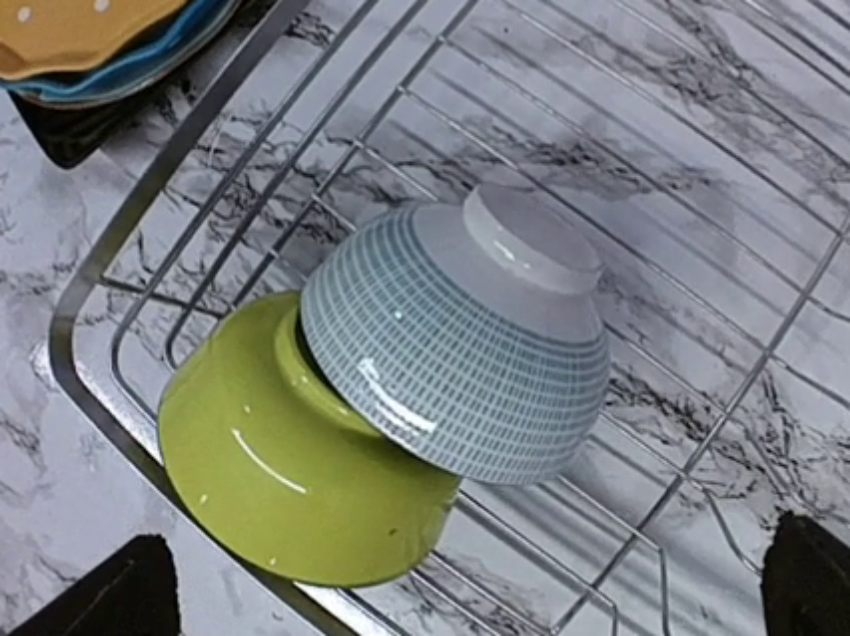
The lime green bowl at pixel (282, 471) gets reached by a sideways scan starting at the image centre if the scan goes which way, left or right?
left
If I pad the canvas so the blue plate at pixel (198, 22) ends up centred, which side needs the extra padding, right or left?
left
